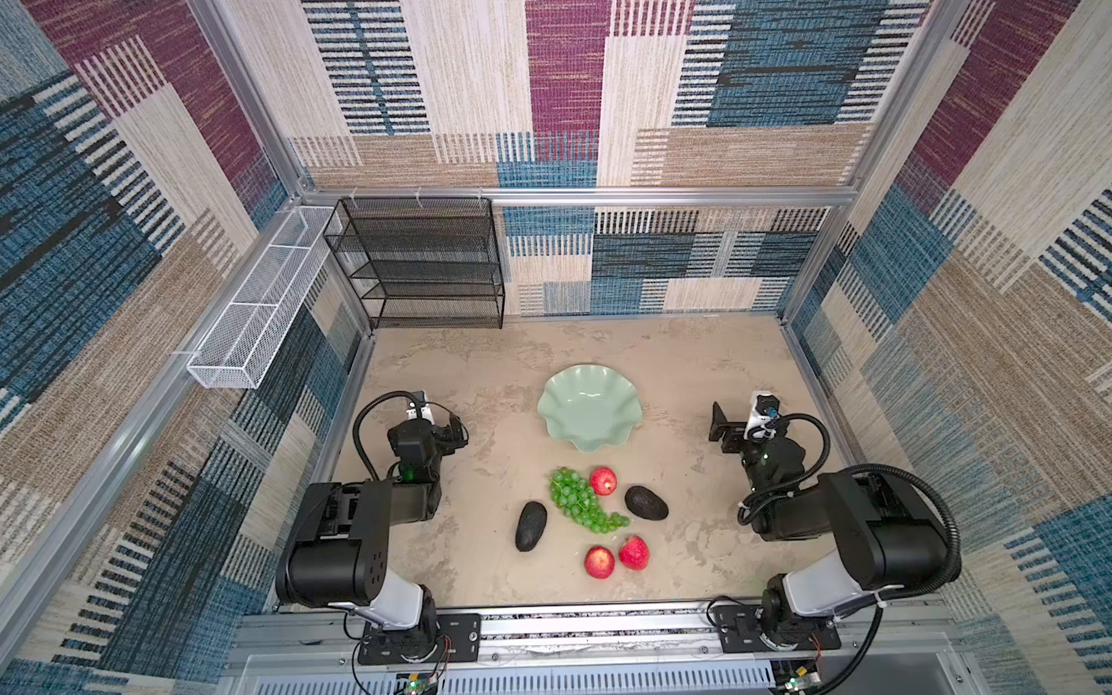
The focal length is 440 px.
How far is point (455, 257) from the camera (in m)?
1.119
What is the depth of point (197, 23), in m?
0.700
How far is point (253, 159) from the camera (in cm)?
83.0
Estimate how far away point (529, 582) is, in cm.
81.0
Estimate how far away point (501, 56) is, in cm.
76.3
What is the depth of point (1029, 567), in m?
0.632
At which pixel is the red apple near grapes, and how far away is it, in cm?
(603, 480), 87.8 cm
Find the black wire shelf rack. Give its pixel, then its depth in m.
(412, 263), 1.122 m
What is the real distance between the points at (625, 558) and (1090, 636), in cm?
60.9
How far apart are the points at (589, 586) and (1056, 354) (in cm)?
77.1
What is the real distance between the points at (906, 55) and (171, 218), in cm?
124.8
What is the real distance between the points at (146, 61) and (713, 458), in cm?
116.0
